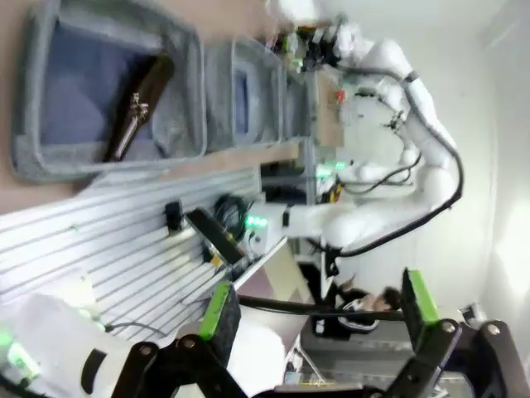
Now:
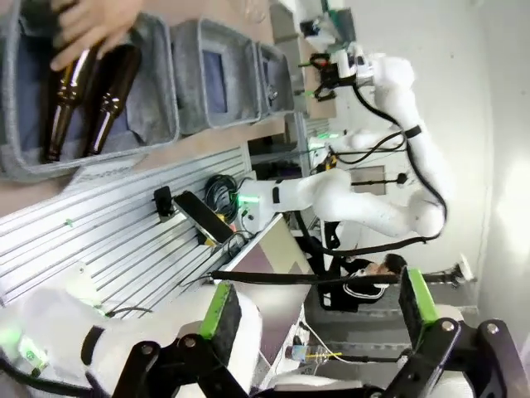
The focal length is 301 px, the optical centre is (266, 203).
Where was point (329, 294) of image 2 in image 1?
[322, 321]
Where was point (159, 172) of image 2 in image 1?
[172, 186]
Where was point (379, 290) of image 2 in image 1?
[373, 321]
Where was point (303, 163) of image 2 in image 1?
[309, 189]
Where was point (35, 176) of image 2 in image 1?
[51, 175]
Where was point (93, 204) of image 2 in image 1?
[103, 211]
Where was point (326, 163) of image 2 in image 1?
[331, 192]
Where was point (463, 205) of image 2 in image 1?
[462, 243]
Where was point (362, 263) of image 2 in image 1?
[359, 293]
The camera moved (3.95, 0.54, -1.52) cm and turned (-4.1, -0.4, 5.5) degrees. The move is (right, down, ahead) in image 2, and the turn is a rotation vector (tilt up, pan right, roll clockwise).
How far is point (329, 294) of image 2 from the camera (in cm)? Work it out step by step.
Match in image 1: (322, 321)
Lens distortion: too large to triangulate
Depth ≈ 272.0 cm
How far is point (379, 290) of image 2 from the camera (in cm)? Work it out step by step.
Match in image 1: (373, 321)
Lens distortion: too large to triangulate
Depth ≈ 253.4 cm
